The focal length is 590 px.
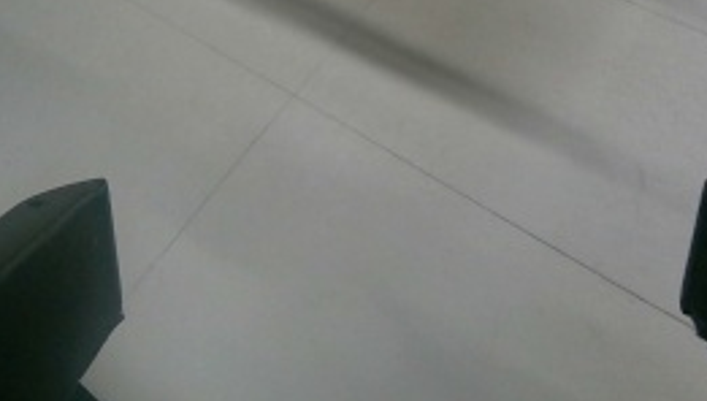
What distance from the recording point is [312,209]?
18.4 cm

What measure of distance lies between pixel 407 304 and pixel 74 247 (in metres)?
0.113

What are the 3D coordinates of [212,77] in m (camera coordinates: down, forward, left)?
(-0.044, 0.206, 0.050)

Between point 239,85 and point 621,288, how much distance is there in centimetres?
13.7

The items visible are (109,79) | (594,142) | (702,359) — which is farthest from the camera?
(109,79)

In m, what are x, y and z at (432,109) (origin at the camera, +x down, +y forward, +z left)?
(-0.030, 0.193, -0.026)

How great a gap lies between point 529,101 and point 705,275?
0.116m

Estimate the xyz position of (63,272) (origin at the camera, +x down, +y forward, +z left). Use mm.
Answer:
(8, 70, 34)

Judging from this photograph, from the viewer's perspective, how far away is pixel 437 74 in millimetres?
198

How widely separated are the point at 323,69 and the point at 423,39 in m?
0.037

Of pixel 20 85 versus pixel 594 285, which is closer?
pixel 594 285

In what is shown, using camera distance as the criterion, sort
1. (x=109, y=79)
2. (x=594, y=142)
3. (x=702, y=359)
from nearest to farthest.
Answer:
1. (x=702, y=359)
2. (x=594, y=142)
3. (x=109, y=79)

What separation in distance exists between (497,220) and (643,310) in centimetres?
4.6

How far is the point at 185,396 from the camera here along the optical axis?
16.7 centimetres

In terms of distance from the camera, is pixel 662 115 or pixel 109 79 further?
pixel 109 79

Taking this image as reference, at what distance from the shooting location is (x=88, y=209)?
7.5 centimetres

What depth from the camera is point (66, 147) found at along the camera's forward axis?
0.661 feet

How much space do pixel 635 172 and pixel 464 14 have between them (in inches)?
3.08

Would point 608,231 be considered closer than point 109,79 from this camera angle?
Yes

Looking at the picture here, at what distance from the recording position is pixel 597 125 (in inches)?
7.30

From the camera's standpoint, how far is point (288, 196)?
18.7cm

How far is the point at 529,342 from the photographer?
0.538ft

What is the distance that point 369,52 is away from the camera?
8.03 inches
